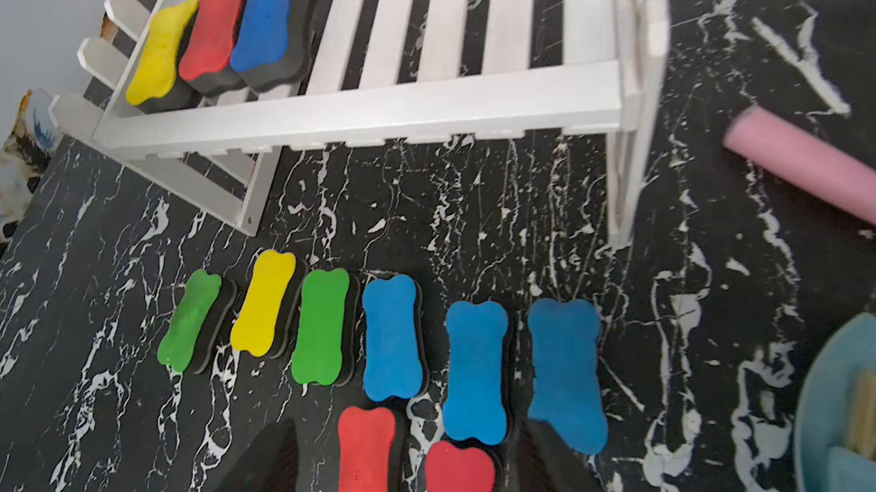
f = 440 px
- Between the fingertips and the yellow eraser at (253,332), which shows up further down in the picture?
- The fingertips are further down in the picture.
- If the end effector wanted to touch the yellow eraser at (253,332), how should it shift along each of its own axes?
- The hand-frame displacement from the fingertips to the yellow eraser at (253,332) is 11.8 centimeters to the left, 14.1 centimeters down and 18.3 centimeters forward.
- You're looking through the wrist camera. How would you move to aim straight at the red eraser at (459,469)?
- The horizontal and vertical correction to target the red eraser at (459,469) is 2.2 centimeters to the right and 14.3 centimeters down.
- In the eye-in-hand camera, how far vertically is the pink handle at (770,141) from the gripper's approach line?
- According to the wrist camera, the pink handle sits relative to the claw's center line at 0.4 centimeters up.
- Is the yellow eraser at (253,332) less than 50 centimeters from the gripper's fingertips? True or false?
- true
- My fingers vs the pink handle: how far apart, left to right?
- The lateral offset of the pink handle from the gripper fingertips is 19.2 centimeters to the right.
